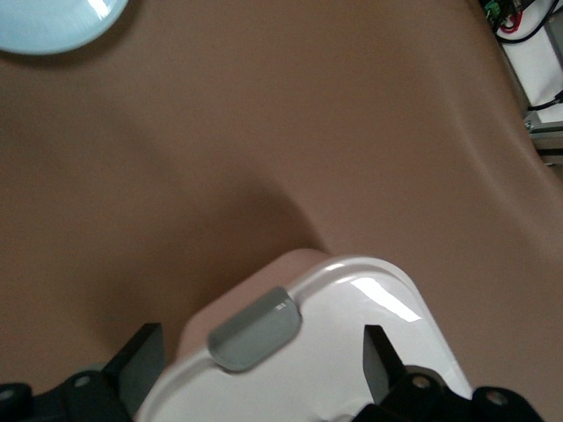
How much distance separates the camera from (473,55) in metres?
0.415

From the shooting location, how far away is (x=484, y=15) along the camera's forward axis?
1.350 feet

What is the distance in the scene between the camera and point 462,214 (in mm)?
446

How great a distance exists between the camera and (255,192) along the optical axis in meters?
0.375

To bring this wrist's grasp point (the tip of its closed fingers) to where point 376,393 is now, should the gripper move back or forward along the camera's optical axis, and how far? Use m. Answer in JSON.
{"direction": "back", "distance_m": 0.037}

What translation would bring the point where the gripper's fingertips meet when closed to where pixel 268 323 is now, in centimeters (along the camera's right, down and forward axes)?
(0.0, 1.1, 6.3)

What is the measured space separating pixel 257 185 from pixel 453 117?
26.1 centimetres

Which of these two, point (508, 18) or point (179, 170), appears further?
point (508, 18)

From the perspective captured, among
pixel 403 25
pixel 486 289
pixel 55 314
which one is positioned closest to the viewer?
pixel 55 314

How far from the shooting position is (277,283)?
0.956 ft

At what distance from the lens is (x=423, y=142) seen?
1.367ft

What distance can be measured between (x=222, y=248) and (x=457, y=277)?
319mm

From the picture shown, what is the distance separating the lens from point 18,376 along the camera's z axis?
0.343 metres

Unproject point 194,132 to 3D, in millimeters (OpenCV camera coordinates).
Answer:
(-92, -85, 351)

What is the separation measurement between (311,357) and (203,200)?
0.199 meters

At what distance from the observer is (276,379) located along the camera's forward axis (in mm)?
237

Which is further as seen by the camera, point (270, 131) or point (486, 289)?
point (486, 289)

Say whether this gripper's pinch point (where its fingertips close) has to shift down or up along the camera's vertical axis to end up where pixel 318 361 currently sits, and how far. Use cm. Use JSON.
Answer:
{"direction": "down", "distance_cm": 4.3}

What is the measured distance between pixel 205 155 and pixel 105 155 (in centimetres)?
9.7

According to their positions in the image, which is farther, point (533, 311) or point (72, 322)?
point (533, 311)

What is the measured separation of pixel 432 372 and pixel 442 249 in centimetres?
37.3

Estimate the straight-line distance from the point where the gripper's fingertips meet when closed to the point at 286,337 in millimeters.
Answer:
72

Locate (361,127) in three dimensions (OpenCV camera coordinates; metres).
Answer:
(0.090, -0.101, 0.394)

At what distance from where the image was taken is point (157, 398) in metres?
0.226

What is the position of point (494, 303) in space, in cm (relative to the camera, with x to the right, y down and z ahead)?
(30.0, 12.7, 48.2)

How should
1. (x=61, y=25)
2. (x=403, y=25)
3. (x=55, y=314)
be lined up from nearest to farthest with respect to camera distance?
(x=61, y=25) < (x=55, y=314) < (x=403, y=25)

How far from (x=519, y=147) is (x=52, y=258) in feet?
1.857
